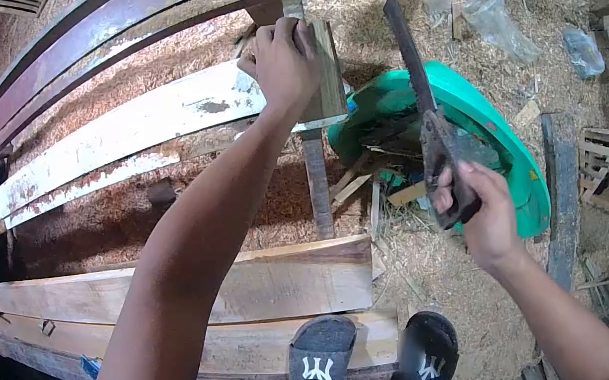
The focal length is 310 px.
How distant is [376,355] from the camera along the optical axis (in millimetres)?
509

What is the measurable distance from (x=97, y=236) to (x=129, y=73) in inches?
25.32

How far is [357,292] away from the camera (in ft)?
1.59

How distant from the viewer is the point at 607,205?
0.73m

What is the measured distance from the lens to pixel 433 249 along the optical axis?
1.00 m

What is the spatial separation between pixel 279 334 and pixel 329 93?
43.3cm

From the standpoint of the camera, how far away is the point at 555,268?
874 mm

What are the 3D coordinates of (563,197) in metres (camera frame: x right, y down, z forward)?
(0.941, -0.006, 0.822)

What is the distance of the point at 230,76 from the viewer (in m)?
0.43

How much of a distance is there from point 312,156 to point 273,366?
41.9 centimetres

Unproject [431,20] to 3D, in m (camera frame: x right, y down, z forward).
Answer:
(0.397, -0.577, 0.834)

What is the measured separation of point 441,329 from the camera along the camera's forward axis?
0.48m

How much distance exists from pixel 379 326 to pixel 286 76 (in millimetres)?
437

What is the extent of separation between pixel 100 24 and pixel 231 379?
2.541 ft

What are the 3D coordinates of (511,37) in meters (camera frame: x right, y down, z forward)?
(0.679, -0.550, 0.768)

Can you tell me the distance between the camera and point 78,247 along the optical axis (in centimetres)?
107.5

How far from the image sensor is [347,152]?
828 millimetres

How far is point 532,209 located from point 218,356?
91.6 cm
